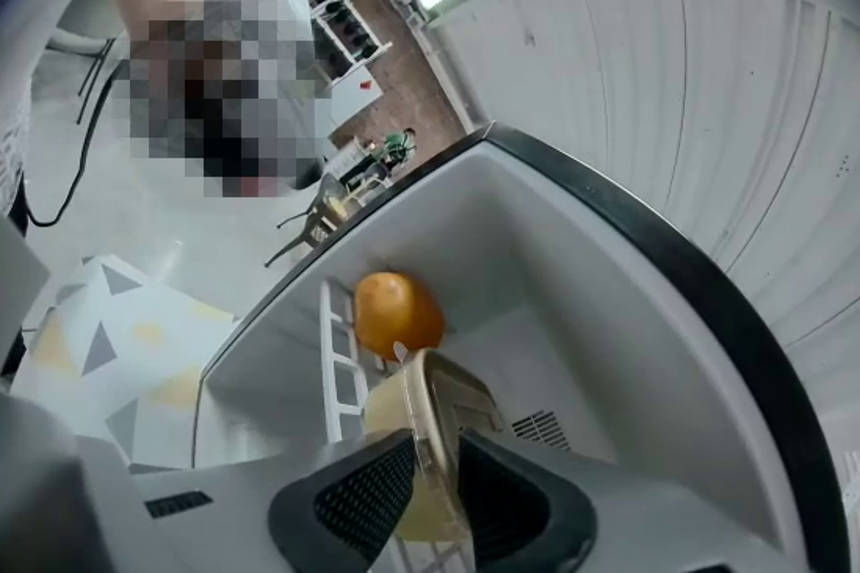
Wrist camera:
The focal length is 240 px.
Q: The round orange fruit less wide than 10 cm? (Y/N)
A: Y.
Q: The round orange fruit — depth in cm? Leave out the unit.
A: 16.1
